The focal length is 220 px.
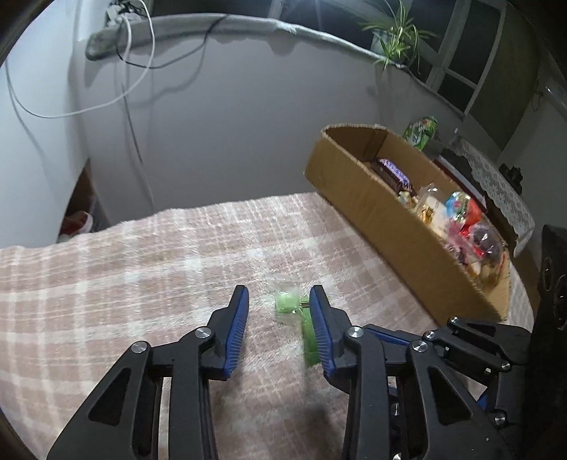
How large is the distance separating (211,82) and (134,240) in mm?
422

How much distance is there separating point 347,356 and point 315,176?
180 mm

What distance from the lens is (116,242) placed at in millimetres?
134

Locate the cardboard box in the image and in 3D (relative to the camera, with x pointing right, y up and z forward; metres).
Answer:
[372,211], at (0.078, 0.020, 0.171)

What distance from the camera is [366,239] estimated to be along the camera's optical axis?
19.7cm

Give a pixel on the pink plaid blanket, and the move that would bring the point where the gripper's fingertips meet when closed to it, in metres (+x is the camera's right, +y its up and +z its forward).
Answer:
(141, 269), offset (-0.097, 0.011, -0.001)

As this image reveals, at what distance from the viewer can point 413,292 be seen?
16.8 cm

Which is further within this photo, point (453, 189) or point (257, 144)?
point (257, 144)

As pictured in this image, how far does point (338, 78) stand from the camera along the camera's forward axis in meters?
0.465

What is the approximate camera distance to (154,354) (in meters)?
0.067

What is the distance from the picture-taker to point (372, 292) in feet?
0.531

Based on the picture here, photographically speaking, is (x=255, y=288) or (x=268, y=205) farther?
(x=268, y=205)

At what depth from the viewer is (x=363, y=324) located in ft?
0.469

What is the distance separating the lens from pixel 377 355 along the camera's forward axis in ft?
0.203

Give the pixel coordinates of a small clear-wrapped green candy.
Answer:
(286, 305)

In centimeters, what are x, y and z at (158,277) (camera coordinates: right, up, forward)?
(-8.2, -2.8, 13.0)

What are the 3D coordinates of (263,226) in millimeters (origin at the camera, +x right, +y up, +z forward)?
(-13, 7, 179)

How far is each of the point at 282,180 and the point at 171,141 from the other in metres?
0.380

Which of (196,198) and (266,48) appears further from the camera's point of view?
(196,198)

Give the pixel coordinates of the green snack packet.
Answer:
(308, 327)

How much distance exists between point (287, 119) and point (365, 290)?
51.5 centimetres
